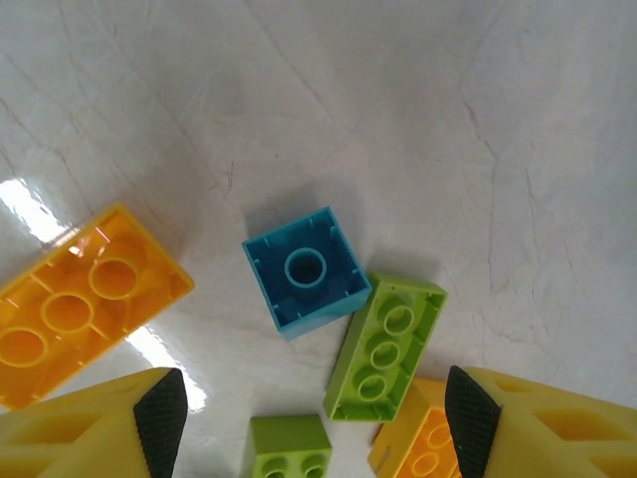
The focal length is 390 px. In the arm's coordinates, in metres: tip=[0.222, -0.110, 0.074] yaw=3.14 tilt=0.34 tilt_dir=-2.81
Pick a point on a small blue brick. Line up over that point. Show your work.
Small blue brick: pixel (306, 272)
Spot straight below the gripper: (283, 324)
Offset right in the picture ≈ 0.012 m
Offset up in the picture ≈ 0.011 m
Picture right, in the arm's axes = (cos(yaw), sin(yaw)) = (cos(3.14), sin(3.14)) = (-1.000, 0.002)
Picture up, in the arm's axes = (-sin(yaw), cos(yaw)) = (-0.002, -1.000)
Move = offset right × picture right + offset up × picture up = 0.012 × (-1.000, 0.002) + 0.011 × (-0.002, -1.000) = (-0.012, -0.011) m
New position = tip + move = (0.222, -0.110) + (-0.012, -0.011) = (0.210, -0.121) m
Length of the move = √((-0.012)² + (-0.011)²) = 0.016 m
Lined up before the move (within 0.02 m)? 0.016 < 0.02, so yes
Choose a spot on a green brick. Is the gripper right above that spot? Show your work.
Green brick: pixel (387, 347)
Spot straight below the gripper: (283, 324)
Offset right in the picture ≈ 0.049 m
Offset up in the picture ≈ -0.032 m
Picture right, in the arm's axes = (cos(yaw), sin(yaw)) = (cos(3.14), sin(3.14)) = (-1.000, 0.002)
Picture up, in the arm's axes = (-sin(yaw), cos(yaw)) = (-0.002, -1.000)
Move = offset right × picture right + offset up × picture up = 0.049 × (-1.000, 0.002) + (-0.032) × (-0.002, -1.000) = (-0.049, 0.032) m
New position = tip + move = (0.222, -0.110) + (-0.049, 0.032) = (0.173, -0.078) m
Length of the move = √((-0.049)² + 0.032²) = 0.059 m
Lined up (within 0.02 m)? 0.059 ≥ 0.02, so no
